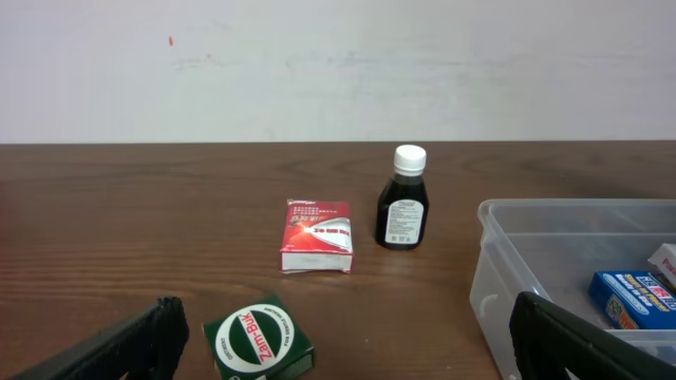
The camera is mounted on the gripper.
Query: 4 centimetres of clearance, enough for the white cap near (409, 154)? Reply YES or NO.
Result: YES.
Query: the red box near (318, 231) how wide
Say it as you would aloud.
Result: Seven centimetres.
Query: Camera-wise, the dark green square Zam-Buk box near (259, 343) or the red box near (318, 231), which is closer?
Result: The dark green square Zam-Buk box.
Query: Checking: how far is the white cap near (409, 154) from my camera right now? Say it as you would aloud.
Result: Thirty-three centimetres.
